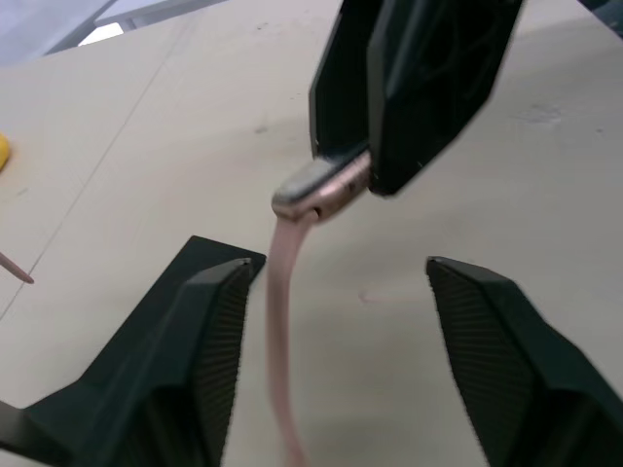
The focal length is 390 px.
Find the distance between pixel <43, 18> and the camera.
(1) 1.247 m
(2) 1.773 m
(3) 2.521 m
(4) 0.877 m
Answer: (4) 0.877 m
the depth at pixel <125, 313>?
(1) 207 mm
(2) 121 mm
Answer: (1) 207 mm
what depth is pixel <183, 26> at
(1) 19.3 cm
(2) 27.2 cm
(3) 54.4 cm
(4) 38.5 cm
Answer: (3) 54.4 cm
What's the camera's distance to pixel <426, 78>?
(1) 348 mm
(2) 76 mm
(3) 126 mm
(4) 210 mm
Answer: (2) 76 mm
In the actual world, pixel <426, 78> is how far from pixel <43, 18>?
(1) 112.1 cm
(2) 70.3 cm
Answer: (1) 112.1 cm
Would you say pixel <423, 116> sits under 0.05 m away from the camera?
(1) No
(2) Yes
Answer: (1) No
